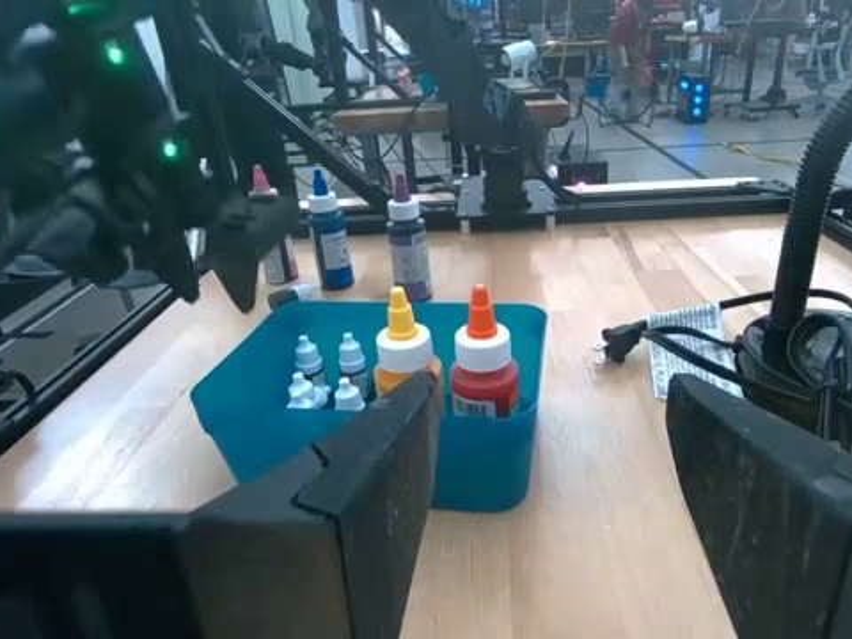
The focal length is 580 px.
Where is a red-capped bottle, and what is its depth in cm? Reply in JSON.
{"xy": [483, 371], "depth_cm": 27.1}
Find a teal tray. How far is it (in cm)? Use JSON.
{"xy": [258, 432], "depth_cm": 28.5}
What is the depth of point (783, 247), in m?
0.37
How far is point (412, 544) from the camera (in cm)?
8.9
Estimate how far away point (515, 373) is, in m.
0.28
